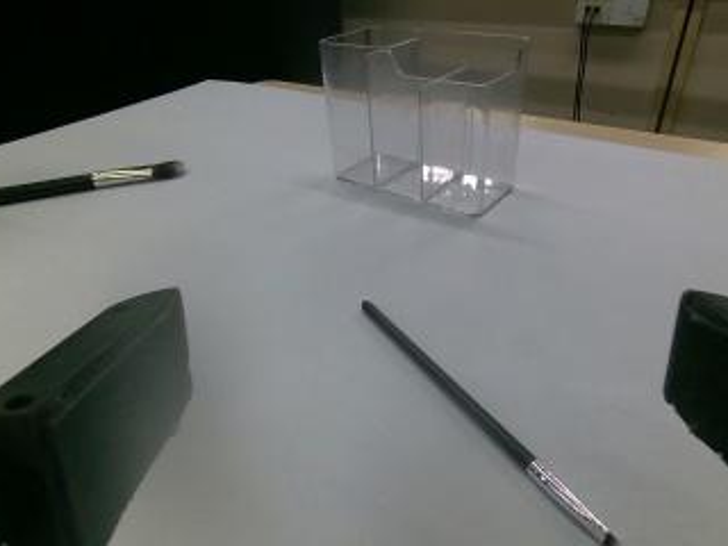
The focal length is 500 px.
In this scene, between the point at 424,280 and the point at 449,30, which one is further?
the point at 449,30

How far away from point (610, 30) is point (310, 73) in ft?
2.643

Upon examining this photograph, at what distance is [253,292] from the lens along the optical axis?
272mm

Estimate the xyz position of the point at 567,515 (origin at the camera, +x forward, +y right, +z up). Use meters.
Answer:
(0.157, 0.066, -0.079)

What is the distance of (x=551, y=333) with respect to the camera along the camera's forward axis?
0.742 ft

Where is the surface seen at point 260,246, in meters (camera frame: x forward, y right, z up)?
(0.311, -0.064, 0.016)

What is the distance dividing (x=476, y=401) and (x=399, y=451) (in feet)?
0.128

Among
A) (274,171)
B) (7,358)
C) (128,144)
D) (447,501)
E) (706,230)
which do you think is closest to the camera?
(447,501)

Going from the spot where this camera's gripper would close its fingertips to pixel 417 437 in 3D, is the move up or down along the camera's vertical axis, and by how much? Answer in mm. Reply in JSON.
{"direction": "down", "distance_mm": 56}

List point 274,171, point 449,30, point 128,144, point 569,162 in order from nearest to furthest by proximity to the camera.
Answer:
point 569,162 → point 274,171 → point 128,144 → point 449,30

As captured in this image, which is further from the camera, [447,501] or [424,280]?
[424,280]

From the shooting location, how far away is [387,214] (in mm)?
331

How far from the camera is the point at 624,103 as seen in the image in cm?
135.4

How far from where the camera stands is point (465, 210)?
0.321 meters

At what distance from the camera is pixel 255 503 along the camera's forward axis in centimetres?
17.1

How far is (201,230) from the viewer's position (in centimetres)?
33.3

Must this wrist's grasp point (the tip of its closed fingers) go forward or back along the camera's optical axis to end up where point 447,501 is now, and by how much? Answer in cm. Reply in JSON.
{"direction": "forward", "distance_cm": 5.3}

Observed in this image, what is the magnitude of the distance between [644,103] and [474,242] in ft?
4.354

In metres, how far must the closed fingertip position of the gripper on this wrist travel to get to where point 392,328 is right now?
0.122

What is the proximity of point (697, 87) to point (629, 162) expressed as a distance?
116.5 centimetres

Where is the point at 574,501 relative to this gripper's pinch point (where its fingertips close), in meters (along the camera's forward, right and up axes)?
(0.046, 0.056, -0.068)

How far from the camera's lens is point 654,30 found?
1.229 metres

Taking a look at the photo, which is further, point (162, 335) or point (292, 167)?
point (292, 167)

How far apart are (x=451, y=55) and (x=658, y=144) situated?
24.8 centimetres

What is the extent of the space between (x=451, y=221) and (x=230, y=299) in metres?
0.145

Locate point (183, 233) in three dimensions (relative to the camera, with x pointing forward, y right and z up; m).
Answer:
(0.333, -0.120, 0.027)

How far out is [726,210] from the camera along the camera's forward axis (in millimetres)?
301
